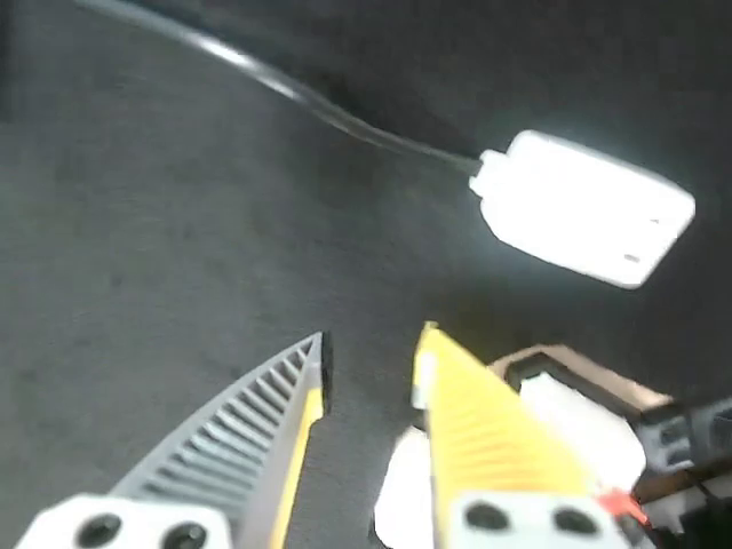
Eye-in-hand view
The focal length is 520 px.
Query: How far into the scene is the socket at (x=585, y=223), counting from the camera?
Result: Roughly 16.2 centimetres.
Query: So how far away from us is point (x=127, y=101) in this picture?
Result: Roughly 14.9 centimetres.
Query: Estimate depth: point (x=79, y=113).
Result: Roughly 15.0 centimetres.
